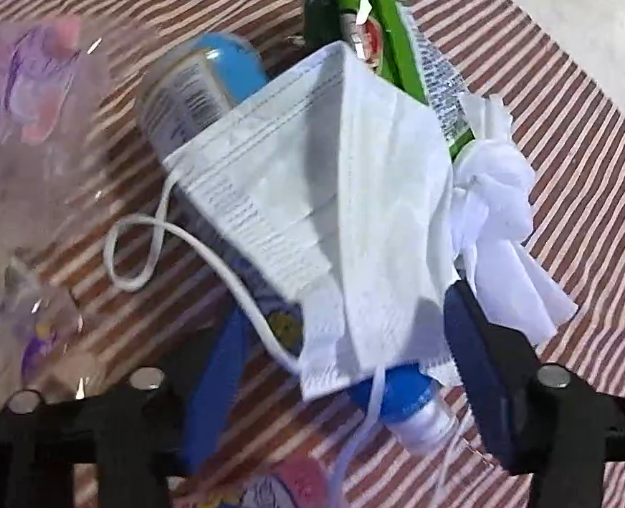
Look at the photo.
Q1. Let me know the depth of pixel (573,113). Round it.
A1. About 22 centimeters

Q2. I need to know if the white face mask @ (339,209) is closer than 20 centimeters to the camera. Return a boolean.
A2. True

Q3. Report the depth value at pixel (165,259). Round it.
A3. About 17 centimeters

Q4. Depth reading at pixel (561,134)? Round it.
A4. About 22 centimeters

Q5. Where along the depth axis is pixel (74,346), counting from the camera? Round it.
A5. About 15 centimeters

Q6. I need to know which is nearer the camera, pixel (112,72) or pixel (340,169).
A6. Pixel (340,169)

